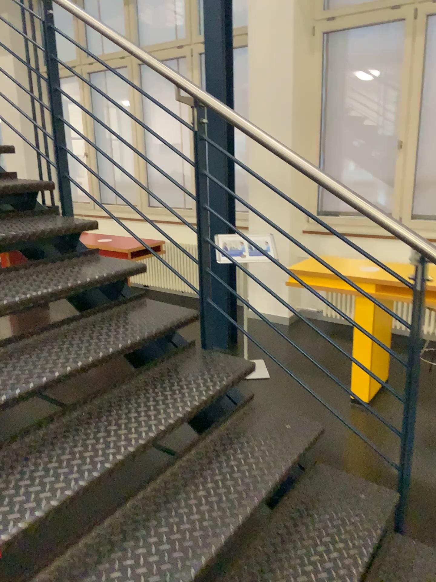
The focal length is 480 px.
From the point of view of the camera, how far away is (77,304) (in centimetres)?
201

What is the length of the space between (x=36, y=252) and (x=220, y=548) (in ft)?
4.99

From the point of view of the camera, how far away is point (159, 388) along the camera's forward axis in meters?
1.70

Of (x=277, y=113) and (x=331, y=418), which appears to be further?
(x=277, y=113)

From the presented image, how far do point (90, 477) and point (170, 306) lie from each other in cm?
93

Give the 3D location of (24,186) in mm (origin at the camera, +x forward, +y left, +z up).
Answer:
(2408, 959, 490)

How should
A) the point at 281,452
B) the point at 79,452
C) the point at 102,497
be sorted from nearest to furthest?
1. the point at 79,452
2. the point at 281,452
3. the point at 102,497

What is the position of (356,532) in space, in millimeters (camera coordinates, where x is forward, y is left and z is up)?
(1499, -434, -768)

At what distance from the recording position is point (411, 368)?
1.62 meters

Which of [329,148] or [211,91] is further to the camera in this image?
[329,148]

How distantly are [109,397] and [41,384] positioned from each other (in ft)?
0.87

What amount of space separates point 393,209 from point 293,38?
1797mm

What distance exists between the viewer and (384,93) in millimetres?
4258

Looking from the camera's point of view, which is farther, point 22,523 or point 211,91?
point 211,91

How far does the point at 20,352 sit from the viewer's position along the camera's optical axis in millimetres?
1608

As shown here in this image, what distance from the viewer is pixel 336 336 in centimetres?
404

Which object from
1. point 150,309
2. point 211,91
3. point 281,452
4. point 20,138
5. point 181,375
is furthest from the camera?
point 211,91

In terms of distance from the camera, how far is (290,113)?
4.54 m

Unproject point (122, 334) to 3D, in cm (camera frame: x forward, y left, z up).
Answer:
(178, 35, -18)

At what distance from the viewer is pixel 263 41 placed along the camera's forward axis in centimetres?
427

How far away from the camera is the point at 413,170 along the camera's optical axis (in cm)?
417

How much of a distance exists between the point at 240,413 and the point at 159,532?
0.66m

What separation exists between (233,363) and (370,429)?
4.25ft
